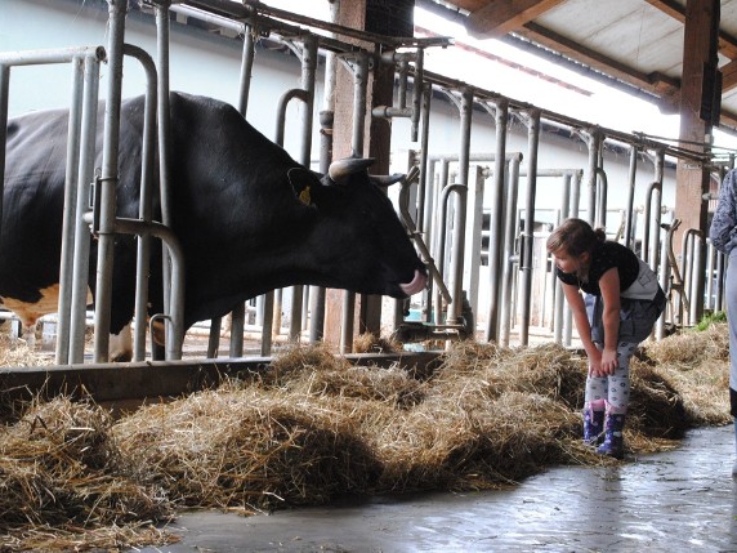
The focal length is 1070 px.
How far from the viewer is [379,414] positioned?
15.1ft

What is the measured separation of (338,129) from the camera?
6.83m

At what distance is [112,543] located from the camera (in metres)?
2.80

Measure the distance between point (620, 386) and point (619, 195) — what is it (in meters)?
19.9

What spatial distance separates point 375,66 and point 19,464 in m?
4.16

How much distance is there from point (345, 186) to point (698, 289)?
7629 mm

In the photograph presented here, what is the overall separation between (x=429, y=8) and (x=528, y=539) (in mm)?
8383

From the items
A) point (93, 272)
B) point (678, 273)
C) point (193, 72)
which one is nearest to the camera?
point (93, 272)

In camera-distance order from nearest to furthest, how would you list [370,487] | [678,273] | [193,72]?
[370,487] < [678,273] < [193,72]

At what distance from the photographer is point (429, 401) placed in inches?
196

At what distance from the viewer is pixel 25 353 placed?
4964 mm

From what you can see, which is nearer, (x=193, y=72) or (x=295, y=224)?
(x=295, y=224)

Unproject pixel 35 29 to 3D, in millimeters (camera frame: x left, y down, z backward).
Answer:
(3818, -2836, -12199)

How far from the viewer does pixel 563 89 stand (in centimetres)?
1935

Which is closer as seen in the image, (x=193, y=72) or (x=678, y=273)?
(x=678, y=273)

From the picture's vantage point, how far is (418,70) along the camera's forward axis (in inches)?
258

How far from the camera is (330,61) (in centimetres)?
684

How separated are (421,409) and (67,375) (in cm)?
154

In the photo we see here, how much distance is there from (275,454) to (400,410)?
1331mm

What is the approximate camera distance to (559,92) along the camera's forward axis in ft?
63.5

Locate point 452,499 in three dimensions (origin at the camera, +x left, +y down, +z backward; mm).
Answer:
(-298, 788, -3784)

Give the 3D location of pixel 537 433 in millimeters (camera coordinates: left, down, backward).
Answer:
(-753, 699, -4766)

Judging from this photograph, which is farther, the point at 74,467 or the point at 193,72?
the point at 193,72
